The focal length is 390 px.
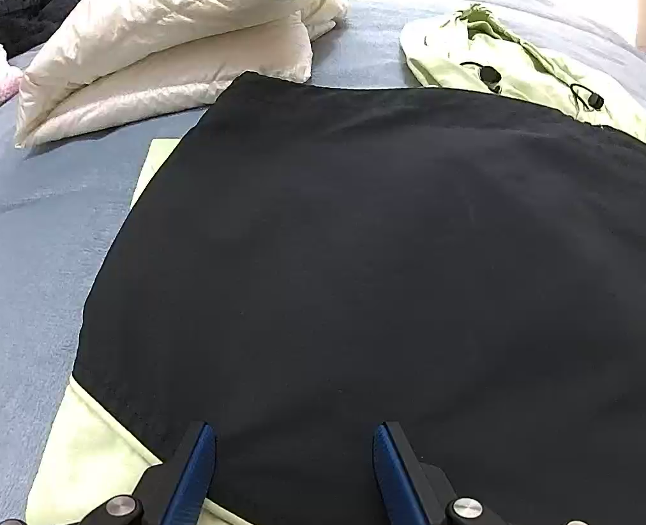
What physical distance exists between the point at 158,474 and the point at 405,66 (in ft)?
1.115

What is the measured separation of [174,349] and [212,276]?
0.032m

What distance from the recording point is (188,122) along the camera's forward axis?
0.257m

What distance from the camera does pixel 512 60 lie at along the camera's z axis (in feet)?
1.053

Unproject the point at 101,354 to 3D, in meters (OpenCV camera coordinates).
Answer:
(-0.080, 0.031, 0.123)

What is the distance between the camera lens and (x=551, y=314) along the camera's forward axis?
13.1cm

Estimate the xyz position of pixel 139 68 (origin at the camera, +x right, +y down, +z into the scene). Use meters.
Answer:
(-0.128, -0.151, 0.245)

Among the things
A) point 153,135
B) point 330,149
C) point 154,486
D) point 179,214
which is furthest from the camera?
point 153,135

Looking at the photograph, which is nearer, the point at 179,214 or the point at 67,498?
the point at 67,498

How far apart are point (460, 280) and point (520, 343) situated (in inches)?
1.30

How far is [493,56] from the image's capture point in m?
0.309

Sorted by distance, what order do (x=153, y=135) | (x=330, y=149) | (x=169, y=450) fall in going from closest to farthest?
(x=169, y=450) < (x=330, y=149) < (x=153, y=135)

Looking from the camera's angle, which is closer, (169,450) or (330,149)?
(169,450)

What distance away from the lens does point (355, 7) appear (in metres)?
0.464

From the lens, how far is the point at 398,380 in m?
0.117

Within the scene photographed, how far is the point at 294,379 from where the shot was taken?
11.6cm

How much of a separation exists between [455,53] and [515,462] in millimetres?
318

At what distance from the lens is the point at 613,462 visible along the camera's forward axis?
9.1 cm

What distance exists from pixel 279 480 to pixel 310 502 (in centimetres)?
1.1

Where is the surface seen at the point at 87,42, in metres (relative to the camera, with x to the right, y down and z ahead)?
(-0.159, -0.168, 0.215)

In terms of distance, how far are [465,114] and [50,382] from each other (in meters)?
0.264

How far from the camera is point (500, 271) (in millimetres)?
145

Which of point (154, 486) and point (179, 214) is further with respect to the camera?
point (179, 214)
